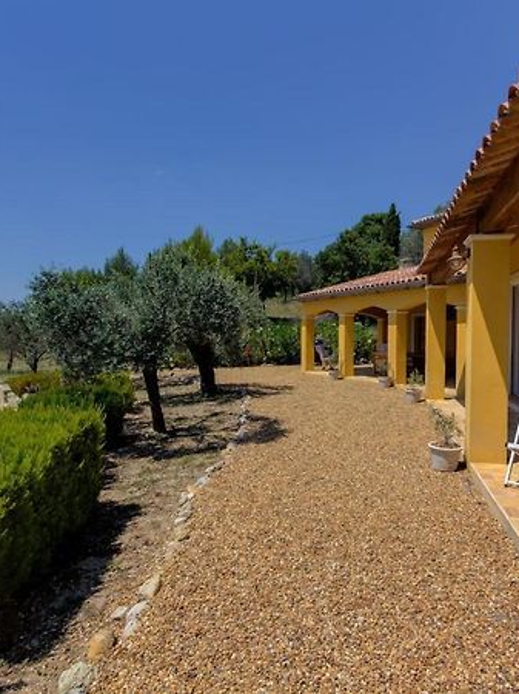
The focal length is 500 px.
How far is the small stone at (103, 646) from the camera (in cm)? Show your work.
Edges: (113, 630), (86, 657)
True size ~ 24.4 cm
Size in pixels = sqrt((113 - 86)**2 + (657 - 630)**2) = 38 px
Depth = focal length * true size / size in pixels = 500 * 24.4 / 38 = 321.1 cm
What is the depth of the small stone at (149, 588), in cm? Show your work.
Edges: (139, 596), (160, 576)
True size ~ 22.7 cm
Size in pixels = sqrt((160 - 139)**2 + (596 - 576)**2) = 29 px
Depth = focal length * true size / size in pixels = 500 * 22.7 / 29 = 391.4 cm
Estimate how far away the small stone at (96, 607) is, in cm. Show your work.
Edges: (82, 619), (105, 596)
True size ~ 25.9 cm
Size in pixels = sqrt((105 - 82)**2 + (619 - 596)**2) = 33 px
Depth = focal length * true size / size in pixels = 500 * 25.9 / 33 = 392.4 cm
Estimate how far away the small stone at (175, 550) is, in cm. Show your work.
Edges: (181, 542), (166, 559)
True size ~ 20.3 cm
Size in pixels = sqrt((181 - 166)**2 + (559 - 542)**2) = 23 px
Depth = focal length * true size / size in pixels = 500 * 20.3 / 23 = 441.3 cm
